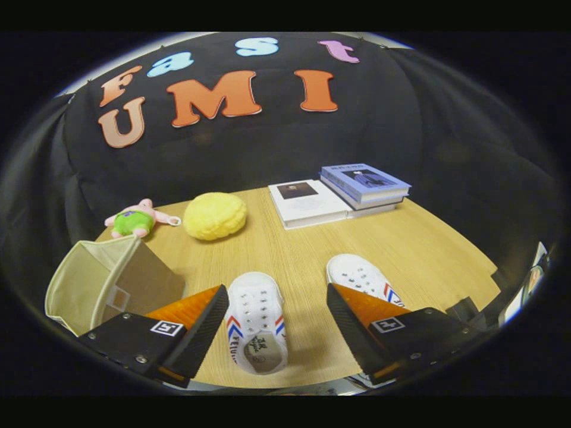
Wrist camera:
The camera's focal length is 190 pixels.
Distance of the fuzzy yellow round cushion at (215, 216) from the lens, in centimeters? I'd say 40.1 centimeters.
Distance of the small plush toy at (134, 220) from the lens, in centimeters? I'd say 43.8 centimeters.
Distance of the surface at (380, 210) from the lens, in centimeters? I'd say 47.9 centimeters.
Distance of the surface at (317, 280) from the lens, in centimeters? I'd say 30.9 centimeters.
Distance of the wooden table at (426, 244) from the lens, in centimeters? I'd say 34.4 centimeters.
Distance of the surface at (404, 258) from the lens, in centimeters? I'd say 32.2 centimeters.
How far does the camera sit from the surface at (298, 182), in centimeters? The surface at (298, 182) sits about 70.0 centimeters away.
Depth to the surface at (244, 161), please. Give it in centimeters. Depth: 80.0 centimeters.
